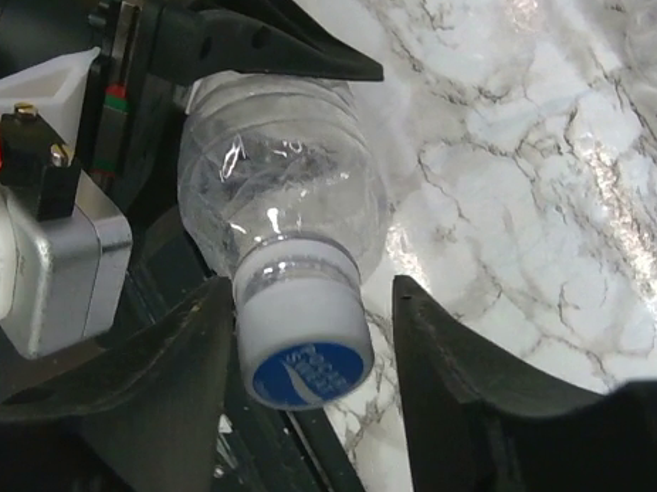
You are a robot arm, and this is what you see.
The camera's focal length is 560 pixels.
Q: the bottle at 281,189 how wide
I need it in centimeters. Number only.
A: 5.6
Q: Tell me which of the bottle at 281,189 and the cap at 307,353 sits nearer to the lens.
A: cap
